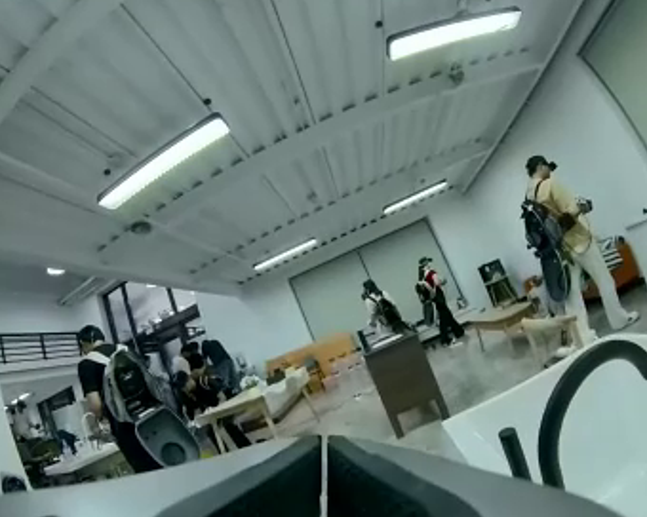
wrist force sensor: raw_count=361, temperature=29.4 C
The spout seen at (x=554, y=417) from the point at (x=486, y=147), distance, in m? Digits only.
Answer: 5.17
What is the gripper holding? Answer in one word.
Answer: Nothing
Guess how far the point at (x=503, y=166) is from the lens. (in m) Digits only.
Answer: 4.32
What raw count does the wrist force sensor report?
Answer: 361
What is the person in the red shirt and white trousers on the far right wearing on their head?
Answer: A dark cap, but the shirt is yellowish.
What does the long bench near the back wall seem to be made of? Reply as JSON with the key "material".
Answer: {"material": "wood"}
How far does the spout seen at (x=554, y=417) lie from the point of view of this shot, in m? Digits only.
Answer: 0.23
